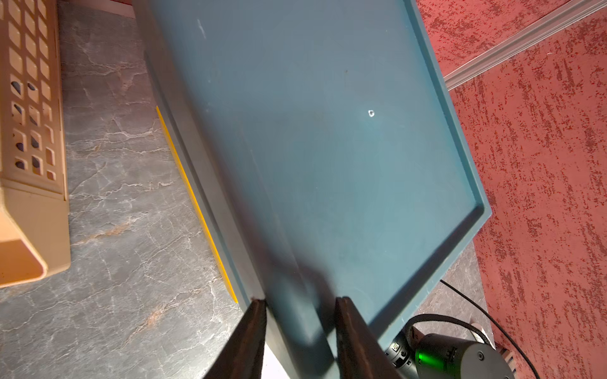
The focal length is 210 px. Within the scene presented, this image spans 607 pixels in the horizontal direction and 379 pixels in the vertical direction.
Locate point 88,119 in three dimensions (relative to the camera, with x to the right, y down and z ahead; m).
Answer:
(-0.239, -0.072, 0.239)

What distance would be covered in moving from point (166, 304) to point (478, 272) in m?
0.717

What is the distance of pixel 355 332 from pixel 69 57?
0.375 m

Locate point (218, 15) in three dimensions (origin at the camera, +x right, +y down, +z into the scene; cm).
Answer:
(-3.5, -6.9, 9.0)

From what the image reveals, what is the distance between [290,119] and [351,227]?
58 millimetres

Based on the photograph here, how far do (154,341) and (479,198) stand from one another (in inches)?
13.72

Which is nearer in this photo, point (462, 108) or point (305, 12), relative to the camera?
point (305, 12)

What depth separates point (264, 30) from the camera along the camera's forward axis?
10.1 centimetres

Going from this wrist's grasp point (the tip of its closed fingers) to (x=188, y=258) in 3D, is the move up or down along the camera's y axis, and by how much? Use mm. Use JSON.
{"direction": "down", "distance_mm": 31}

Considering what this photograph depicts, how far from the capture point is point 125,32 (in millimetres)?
270

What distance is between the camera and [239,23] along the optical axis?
95 millimetres

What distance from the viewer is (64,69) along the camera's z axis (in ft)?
0.776

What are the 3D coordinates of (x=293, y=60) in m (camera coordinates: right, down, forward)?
(-0.004, -0.060, 0.106)

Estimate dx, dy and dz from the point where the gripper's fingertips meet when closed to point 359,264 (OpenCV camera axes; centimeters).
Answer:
(2.9, -1.5, 1.0)

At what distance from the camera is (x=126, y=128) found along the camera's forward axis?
10.03 inches

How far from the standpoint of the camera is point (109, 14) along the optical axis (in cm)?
26.5

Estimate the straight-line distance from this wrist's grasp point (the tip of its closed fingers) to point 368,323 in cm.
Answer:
3.6

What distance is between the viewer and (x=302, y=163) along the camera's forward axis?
0.325 feet

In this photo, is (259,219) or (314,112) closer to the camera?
(259,219)

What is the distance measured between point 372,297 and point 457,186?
111 millimetres

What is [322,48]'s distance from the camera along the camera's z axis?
0.117m

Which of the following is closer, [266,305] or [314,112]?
[266,305]

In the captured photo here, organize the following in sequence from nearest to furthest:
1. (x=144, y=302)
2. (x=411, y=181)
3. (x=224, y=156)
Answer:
(x=224, y=156) < (x=411, y=181) < (x=144, y=302)

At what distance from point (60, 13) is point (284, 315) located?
391mm

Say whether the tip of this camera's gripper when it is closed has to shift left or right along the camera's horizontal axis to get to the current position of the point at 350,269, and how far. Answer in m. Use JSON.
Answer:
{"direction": "right", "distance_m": 0.024}

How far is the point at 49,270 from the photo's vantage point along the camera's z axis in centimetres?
17.9

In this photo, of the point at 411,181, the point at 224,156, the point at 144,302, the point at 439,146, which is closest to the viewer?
the point at 224,156
